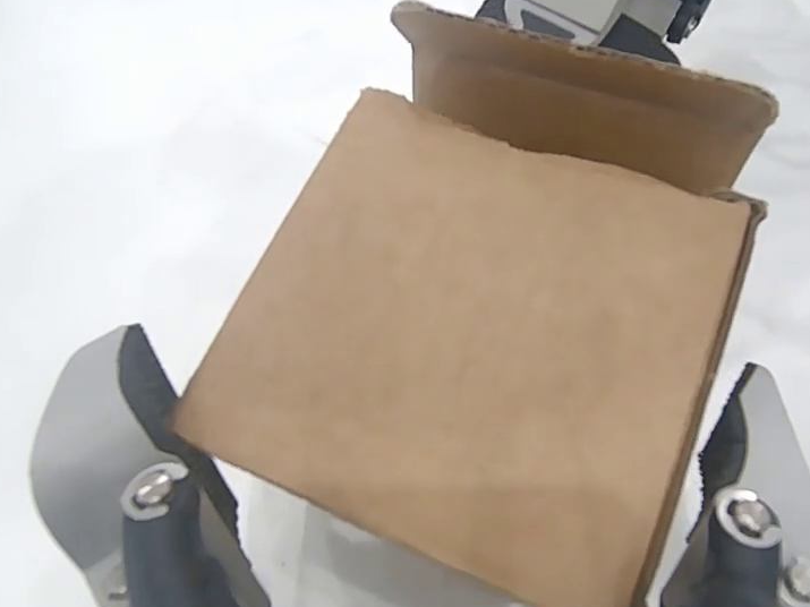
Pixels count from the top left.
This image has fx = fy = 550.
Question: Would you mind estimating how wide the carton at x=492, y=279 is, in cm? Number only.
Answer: 9

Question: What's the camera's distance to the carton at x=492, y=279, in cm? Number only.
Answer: 10

